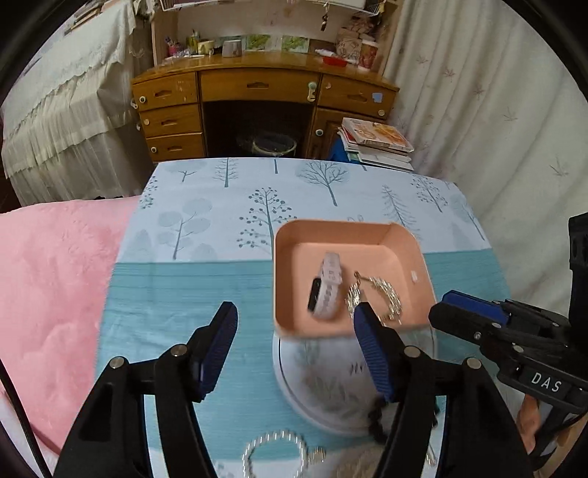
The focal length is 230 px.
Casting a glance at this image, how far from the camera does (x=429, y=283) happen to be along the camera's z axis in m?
0.222

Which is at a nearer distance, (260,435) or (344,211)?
(260,435)

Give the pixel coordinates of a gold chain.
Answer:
(384,291)

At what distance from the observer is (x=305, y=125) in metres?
1.100

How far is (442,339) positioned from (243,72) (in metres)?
1.016

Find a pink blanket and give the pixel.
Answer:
(52, 294)

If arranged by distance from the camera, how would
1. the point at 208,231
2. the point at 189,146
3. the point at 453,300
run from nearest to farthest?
1. the point at 453,300
2. the point at 208,231
3. the point at 189,146

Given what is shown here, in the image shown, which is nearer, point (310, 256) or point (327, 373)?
point (327, 373)

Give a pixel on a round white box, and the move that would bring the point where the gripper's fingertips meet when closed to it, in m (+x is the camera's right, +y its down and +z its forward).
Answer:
(331, 386), offset (0.041, 0.107, 0.070)

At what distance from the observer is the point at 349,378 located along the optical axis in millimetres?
206

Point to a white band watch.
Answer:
(329, 291)

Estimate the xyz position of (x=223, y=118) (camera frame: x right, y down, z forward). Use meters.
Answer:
(-0.371, -0.703, 1.030)

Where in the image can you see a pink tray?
(404, 239)

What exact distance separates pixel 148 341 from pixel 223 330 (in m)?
0.180

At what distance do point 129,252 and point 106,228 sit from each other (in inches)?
10.94

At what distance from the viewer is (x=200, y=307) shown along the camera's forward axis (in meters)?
0.232

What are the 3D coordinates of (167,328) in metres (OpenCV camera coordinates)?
(-0.139, 0.087, 0.213)

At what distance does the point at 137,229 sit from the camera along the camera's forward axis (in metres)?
0.276

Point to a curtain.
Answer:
[478,110]

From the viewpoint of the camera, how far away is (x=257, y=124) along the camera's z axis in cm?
117.6

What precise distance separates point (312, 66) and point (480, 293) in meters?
0.957

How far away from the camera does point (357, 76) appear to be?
27.44 inches

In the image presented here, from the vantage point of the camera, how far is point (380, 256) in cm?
29.3
